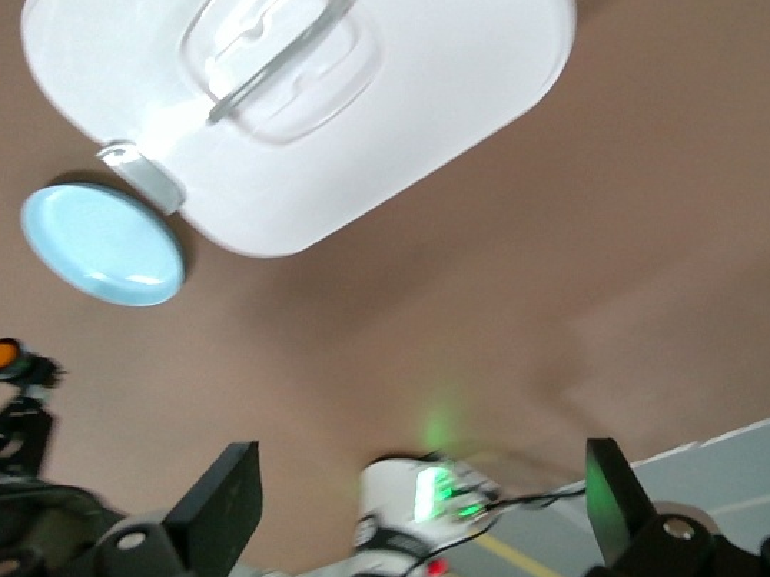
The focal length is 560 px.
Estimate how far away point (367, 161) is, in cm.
39.1
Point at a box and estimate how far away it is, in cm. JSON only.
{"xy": [414, 62], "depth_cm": 34.2}
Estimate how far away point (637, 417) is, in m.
0.798
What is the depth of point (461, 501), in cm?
91.8
